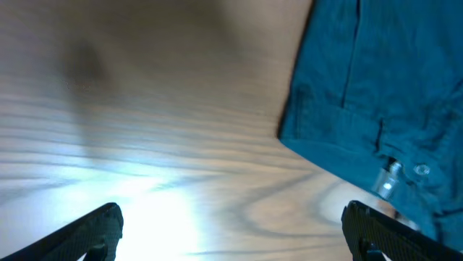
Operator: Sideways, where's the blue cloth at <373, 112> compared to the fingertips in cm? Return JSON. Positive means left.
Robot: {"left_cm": -16.4}
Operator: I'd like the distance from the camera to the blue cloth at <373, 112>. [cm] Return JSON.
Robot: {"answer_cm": 27.3}
